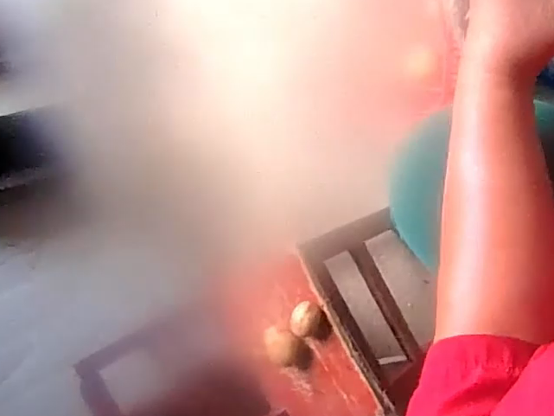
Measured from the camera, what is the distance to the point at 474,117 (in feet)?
1.017

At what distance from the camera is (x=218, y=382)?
38.53 inches

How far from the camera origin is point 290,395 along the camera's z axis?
0.898 meters

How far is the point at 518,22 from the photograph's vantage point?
28.3cm

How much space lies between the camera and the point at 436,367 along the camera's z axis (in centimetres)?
29.1

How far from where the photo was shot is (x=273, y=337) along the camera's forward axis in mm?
821
